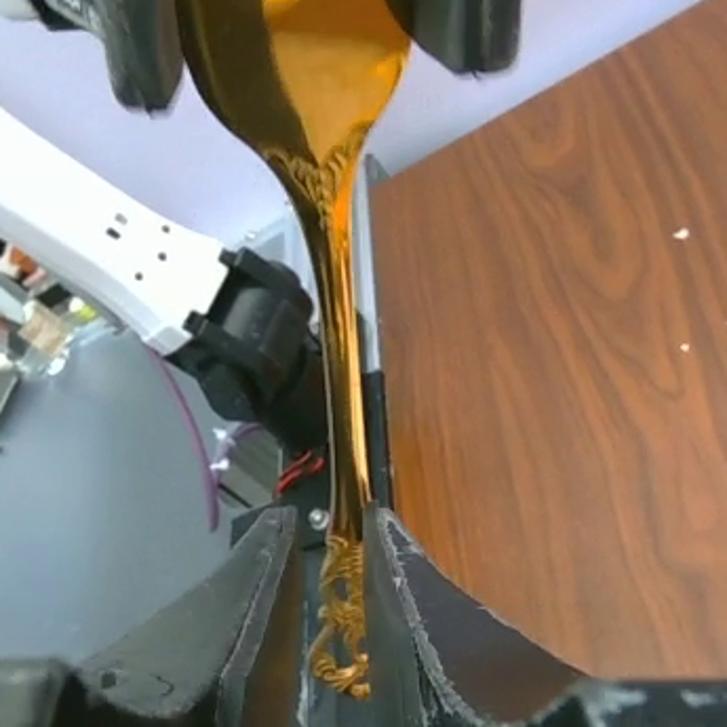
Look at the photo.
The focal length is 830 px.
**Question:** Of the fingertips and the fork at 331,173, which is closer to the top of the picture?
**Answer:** the fork at 331,173

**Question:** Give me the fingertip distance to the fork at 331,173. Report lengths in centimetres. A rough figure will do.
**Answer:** approximately 7 cm

